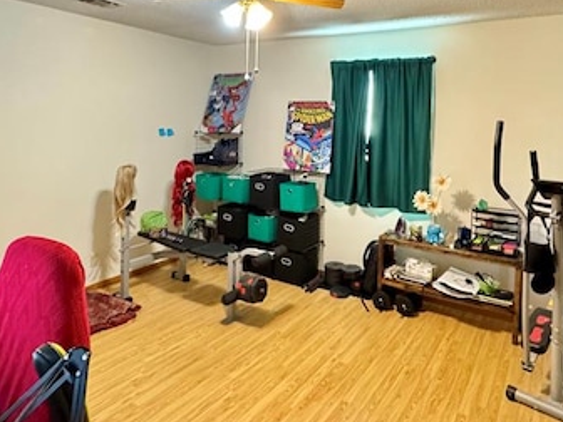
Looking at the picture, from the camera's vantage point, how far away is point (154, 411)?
258cm

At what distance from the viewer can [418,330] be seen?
11.5 feet

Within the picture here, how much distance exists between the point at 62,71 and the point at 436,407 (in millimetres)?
3669

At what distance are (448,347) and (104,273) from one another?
9.95 ft

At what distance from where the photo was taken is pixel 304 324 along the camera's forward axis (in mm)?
3593

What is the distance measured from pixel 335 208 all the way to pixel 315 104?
3.51 ft

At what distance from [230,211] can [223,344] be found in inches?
62.7

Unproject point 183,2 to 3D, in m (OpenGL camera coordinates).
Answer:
(-0.72, 1.54, -3.01)

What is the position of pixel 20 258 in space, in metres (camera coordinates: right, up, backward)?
(-0.84, -0.14, -1.47)

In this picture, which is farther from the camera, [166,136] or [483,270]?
[166,136]

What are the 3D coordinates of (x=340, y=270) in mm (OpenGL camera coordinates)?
(555, -507, -4194)

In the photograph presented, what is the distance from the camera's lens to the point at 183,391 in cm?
275

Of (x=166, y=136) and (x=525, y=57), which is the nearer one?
(x=525, y=57)

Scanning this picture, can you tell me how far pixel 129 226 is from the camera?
13.8ft

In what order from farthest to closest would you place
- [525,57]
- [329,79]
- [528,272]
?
[329,79], [525,57], [528,272]

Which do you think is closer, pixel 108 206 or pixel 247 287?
pixel 247 287

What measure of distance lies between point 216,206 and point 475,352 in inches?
117

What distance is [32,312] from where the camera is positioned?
4.59ft

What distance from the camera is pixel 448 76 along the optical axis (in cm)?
362

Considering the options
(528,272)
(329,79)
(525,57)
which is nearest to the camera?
(528,272)

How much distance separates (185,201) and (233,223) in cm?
64

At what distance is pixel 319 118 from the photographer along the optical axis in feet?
14.2

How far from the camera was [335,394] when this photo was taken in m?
2.74
